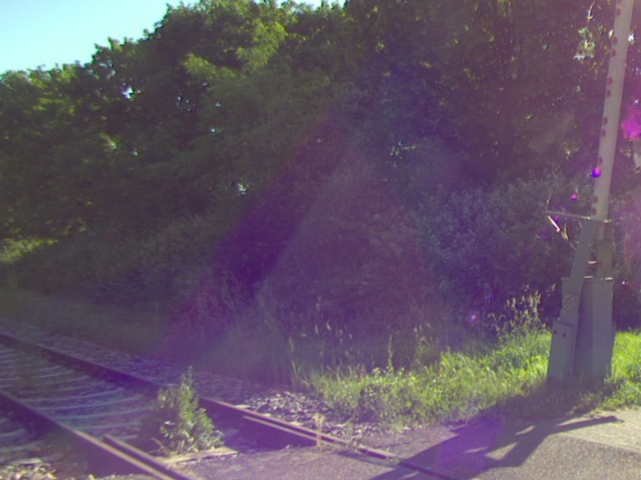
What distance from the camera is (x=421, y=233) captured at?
16.1 m

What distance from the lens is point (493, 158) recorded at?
23.6m

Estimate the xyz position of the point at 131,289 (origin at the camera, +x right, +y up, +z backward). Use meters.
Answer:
(-6.09, -1.62, -30.61)

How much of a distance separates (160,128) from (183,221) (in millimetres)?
8861

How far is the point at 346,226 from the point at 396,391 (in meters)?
8.32

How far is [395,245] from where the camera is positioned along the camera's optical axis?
16.2m

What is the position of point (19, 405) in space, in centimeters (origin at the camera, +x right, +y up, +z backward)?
(-323, -177, -1034)

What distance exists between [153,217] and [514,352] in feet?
86.3

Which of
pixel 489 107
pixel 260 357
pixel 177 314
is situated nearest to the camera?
pixel 260 357

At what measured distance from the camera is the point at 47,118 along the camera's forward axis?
50.5 m

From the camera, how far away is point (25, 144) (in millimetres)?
52768

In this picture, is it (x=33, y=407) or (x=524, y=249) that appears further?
(x=524, y=249)

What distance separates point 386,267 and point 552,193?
11.8 feet

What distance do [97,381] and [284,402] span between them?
3.48m

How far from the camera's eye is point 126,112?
5129cm

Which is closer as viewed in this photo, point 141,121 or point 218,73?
point 218,73

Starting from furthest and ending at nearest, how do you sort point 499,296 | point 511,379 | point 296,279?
point 296,279 > point 499,296 > point 511,379

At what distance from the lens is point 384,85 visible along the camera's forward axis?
82.8 feet

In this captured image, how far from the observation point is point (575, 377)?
8586 millimetres

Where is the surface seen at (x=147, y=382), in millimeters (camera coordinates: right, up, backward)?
(-1971, -1621, -10742)

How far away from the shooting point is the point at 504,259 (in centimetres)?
1549

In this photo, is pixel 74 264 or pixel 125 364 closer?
pixel 125 364

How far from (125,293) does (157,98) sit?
10998 millimetres
